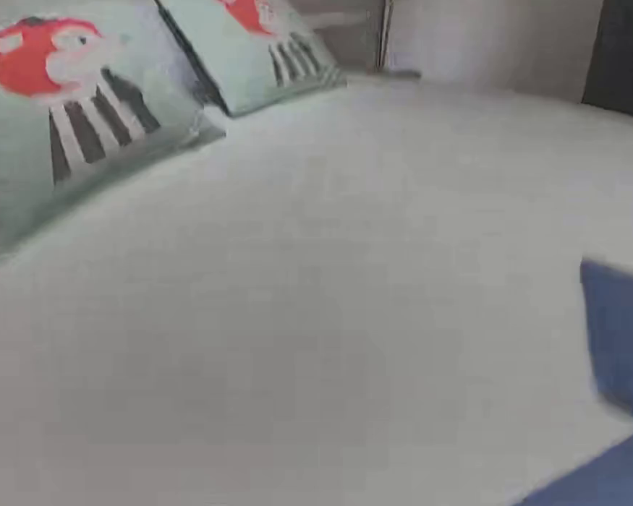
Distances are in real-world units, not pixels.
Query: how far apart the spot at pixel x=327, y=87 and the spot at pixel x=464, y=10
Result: 1886 millimetres
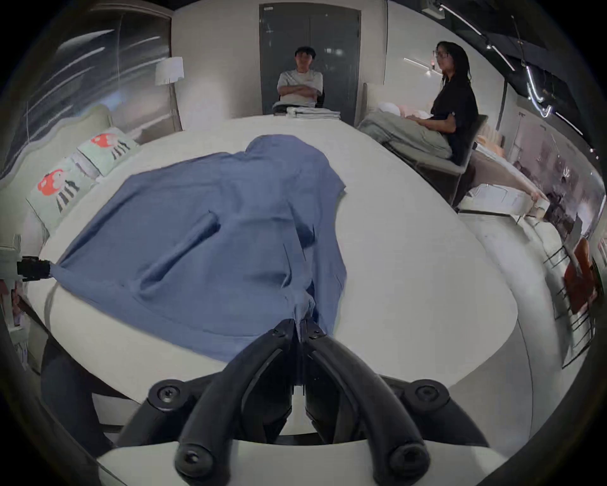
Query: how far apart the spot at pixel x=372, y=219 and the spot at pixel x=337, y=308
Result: 148 millimetres
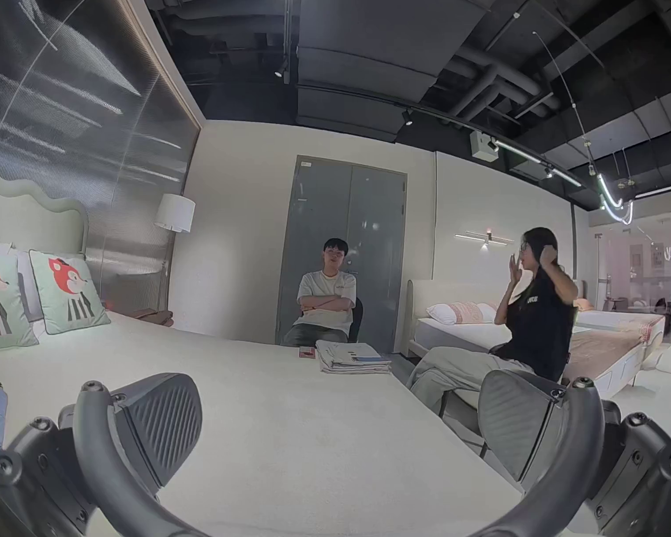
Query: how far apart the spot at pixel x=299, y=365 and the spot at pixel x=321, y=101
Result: 2627 millimetres
